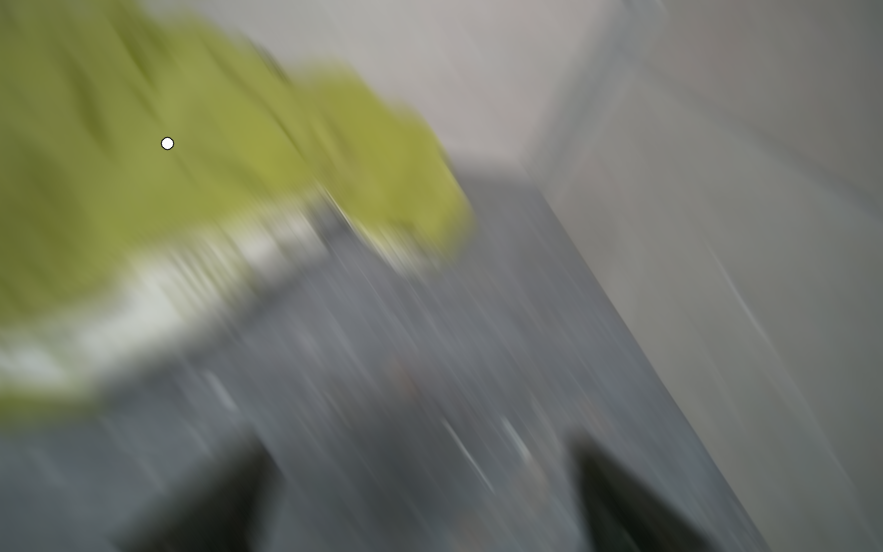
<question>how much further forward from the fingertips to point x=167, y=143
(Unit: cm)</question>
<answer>18.6 cm.</answer>
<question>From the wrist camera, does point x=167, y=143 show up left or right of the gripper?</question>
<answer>Left.</answer>
